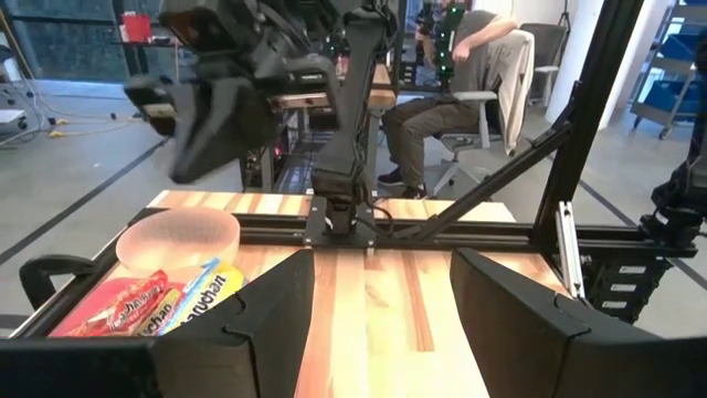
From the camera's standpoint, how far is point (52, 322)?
0.451 meters

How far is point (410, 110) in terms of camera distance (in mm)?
2166

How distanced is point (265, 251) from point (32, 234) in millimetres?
2215

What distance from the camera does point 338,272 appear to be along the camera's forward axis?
1.886ft

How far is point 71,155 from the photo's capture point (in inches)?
119.43

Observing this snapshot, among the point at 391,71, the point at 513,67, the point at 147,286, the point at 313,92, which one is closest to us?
the point at 313,92

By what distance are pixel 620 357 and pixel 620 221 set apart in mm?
2888

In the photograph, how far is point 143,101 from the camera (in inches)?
11.77

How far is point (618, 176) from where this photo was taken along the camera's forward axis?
3002 mm

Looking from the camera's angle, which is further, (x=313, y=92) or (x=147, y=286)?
(x=147, y=286)

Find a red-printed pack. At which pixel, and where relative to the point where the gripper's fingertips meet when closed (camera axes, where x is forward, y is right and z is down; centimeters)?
[124,310], offset (23.1, -23.3, 8.4)

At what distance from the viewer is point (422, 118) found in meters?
2.163

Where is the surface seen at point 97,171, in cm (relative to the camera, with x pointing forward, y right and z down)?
(277.9, -202.2, -24.1)

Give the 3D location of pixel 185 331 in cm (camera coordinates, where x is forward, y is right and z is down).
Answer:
(6.0, -2.9, 2.2)

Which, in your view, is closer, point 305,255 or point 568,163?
point 305,255

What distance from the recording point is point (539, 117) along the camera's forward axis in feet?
12.391

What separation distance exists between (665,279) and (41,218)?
11.917 ft

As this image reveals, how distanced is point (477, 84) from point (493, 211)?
175.8 centimetres
